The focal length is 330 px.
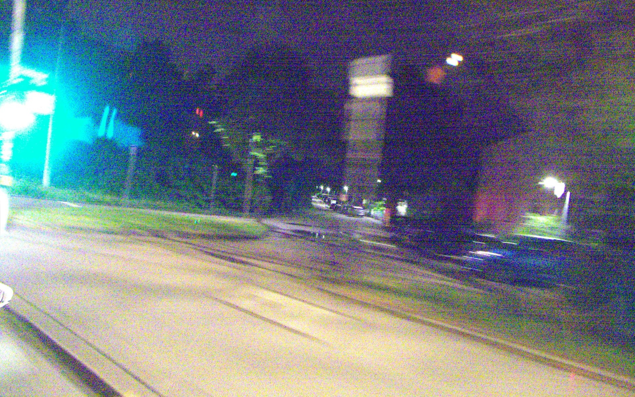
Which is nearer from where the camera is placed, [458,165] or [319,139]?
[319,139]

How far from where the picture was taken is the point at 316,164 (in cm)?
5867

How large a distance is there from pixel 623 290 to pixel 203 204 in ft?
93.1

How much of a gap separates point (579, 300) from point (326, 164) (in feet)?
43.3

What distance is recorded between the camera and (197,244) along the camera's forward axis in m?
8.93

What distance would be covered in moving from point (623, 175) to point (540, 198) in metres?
19.8

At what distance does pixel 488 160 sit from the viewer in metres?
27.9

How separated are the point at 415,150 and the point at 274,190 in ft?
86.2

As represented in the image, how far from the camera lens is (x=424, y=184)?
3245cm

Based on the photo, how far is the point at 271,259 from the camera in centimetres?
838

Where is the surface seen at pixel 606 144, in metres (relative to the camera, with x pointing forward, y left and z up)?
(5.43, -4.78, 1.01)

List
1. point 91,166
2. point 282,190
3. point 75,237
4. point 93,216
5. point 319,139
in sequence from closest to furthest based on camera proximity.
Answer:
point 75,237 → point 93,216 → point 319,139 → point 91,166 → point 282,190

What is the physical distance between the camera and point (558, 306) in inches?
234

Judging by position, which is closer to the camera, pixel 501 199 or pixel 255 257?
pixel 255 257

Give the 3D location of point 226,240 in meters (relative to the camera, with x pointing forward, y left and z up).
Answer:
(11.31, 3.20, -1.09)

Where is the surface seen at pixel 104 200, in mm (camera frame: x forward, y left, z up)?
(21905, 14379, 409)

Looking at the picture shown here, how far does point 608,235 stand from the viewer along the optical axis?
4.96m

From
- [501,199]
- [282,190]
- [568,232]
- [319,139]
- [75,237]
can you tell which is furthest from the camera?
[282,190]

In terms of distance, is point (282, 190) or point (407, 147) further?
point (282, 190)

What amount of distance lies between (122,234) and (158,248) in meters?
1.98

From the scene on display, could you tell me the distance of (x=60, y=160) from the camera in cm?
2375

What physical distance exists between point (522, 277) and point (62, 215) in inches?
557

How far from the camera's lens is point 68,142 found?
1053 inches
